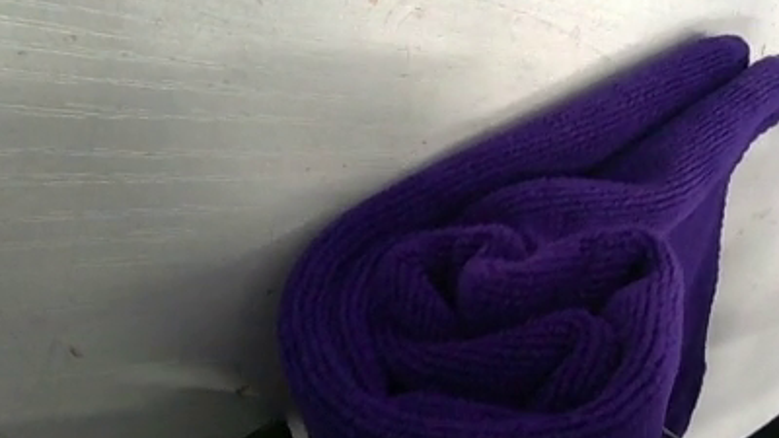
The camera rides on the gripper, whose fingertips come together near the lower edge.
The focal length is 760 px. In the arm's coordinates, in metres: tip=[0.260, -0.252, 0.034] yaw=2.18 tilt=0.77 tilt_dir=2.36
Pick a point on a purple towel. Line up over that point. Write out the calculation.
Purple towel: at (493, 329)
Spot straight below the gripper: (378, 361)
Offset right in the image ≈ 0.000 m
Offset up in the image ≈ 0.032 m
Image right, in the arm's axes = (cos(yaw), sin(yaw)) = (cos(2.18), sin(2.18)) = (-0.572, 0.820)
Image up, in the arm's axes = (-sin(yaw), cos(yaw)) = (-0.820, -0.572)
Move = offset right × image right + offset up × image up = 0.000 × (-0.572, 0.820) + 0.032 × (-0.820, -0.572) = (-0.026, -0.018) m
Goal = tip + move = (0.260, -0.252) + (-0.026, -0.018) = (0.234, -0.270) m
Length of the move = √((-0.026)² + (-0.018)²) = 0.032 m
Already lined up (within 0.02 m)? 0.032 ≥ 0.02, so no
